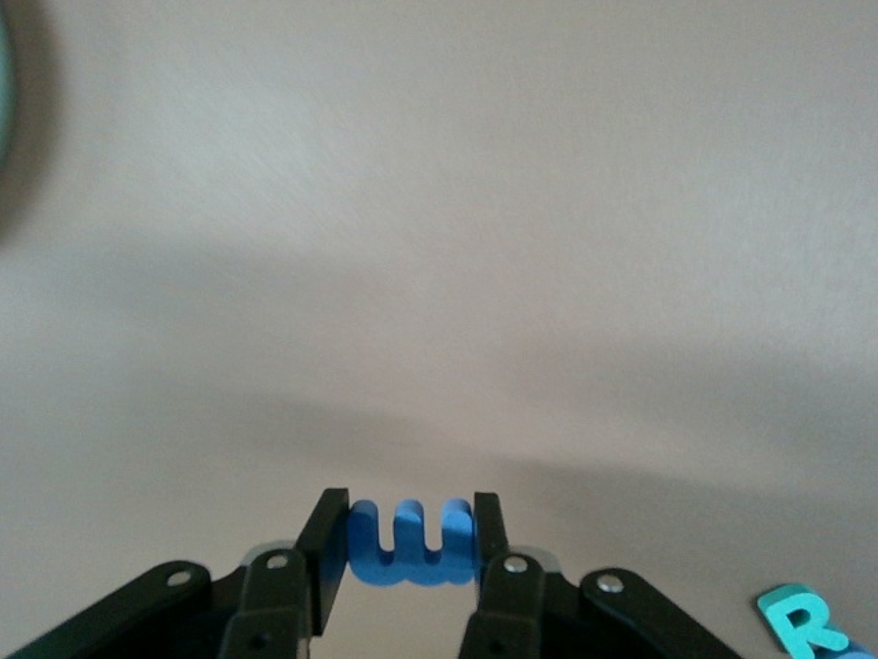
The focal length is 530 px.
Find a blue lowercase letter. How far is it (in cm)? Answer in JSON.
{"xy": [412, 544], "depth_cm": 15.1}
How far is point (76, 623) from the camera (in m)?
0.094
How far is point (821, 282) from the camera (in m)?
0.229
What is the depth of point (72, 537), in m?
0.295
